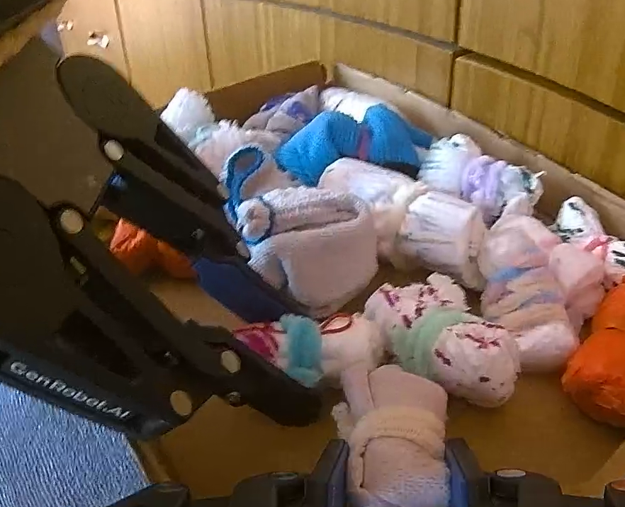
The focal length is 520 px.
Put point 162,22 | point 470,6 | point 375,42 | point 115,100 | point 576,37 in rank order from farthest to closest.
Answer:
point 162,22
point 375,42
point 470,6
point 576,37
point 115,100

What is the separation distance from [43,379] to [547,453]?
6.13 inches

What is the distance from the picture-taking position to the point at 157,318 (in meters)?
0.136

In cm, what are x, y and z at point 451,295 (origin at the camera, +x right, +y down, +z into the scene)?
(5.0, 1.5, 19.2)

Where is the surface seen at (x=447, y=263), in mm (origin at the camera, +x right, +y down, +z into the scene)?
(53, 4, 210)

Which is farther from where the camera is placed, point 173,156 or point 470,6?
point 470,6

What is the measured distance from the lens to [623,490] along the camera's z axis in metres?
0.076

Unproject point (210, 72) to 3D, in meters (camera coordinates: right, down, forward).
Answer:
(-0.108, -0.187, 0.531)

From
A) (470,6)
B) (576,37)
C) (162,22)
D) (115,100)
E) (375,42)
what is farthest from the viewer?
(162,22)

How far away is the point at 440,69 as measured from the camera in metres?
0.284

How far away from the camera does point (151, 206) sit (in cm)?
17.4

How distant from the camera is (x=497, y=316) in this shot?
7.63 inches

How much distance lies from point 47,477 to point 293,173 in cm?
17.9

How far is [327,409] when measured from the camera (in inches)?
7.27

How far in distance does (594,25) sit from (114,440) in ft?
0.841

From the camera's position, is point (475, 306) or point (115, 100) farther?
point (475, 306)

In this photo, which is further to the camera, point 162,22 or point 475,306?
point 162,22

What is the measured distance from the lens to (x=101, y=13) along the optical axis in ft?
2.558

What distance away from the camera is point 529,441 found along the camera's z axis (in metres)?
0.167

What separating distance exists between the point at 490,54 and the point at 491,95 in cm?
2.3

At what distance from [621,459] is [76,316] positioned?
14.2cm

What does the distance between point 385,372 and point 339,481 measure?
4.7 cm

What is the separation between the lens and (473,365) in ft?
0.528
